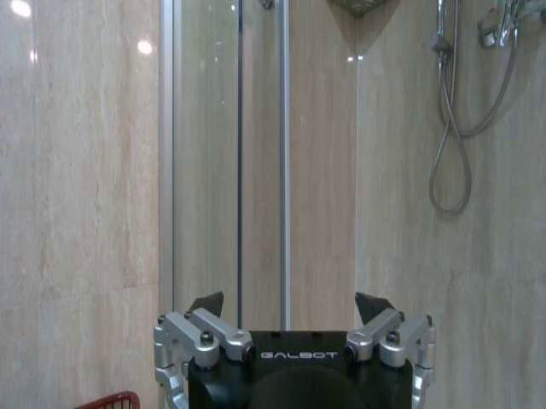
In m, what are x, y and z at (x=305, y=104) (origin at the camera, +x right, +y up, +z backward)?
(0.116, 0.305, -1.099)

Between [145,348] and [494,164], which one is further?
[494,164]

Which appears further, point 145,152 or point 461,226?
point 461,226

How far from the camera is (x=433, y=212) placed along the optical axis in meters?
1.011

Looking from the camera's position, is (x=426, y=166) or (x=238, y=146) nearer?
(x=238, y=146)

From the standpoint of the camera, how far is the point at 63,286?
0.652m

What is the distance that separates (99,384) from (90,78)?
1.875 ft

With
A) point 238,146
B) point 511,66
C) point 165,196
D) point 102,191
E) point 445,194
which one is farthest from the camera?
point 445,194

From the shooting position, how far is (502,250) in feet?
2.805

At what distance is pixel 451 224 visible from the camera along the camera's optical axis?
0.966m

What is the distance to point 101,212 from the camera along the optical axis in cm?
69.4

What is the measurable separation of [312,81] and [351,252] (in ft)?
1.919

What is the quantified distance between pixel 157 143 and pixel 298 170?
19.74 inches

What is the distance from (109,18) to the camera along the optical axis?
27.69 inches

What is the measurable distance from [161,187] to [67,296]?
11.39 inches

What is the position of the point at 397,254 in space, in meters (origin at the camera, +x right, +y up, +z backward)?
(0.486, -0.141, -1.114)

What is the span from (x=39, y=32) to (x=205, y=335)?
0.776 m

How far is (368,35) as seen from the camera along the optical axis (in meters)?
1.229

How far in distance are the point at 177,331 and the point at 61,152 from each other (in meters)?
0.690

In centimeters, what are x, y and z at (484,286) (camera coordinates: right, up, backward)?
(66.5, -19.1, -89.0)

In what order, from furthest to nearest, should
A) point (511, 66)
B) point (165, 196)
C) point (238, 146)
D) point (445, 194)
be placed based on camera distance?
point (445, 194) → point (511, 66) → point (165, 196) → point (238, 146)

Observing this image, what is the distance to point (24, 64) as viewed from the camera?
2.002 feet

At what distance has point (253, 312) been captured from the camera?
0.957m
